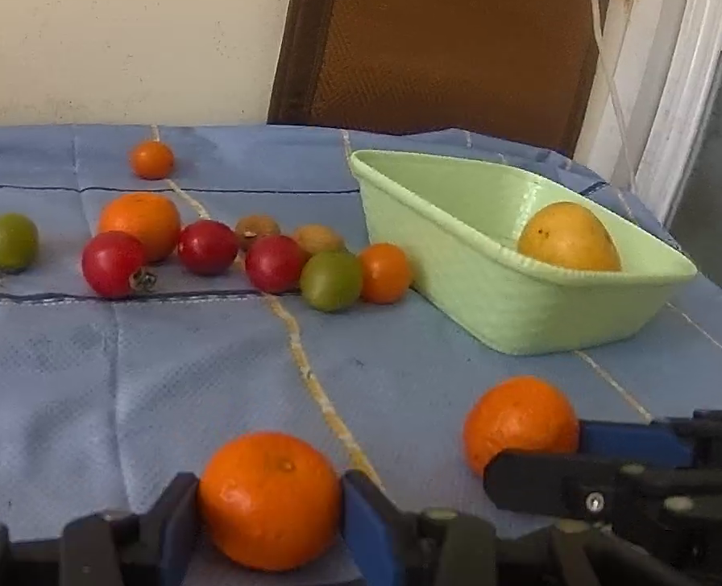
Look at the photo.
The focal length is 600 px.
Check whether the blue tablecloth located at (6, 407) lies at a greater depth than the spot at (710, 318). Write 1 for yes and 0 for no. 0
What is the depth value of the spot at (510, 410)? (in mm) 189 mm
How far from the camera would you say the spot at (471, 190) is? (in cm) 41.9 cm
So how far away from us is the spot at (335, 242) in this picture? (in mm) 306 mm
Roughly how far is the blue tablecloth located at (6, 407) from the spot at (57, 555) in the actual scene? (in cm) 11.1 cm
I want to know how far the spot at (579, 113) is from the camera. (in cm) 67.1 cm
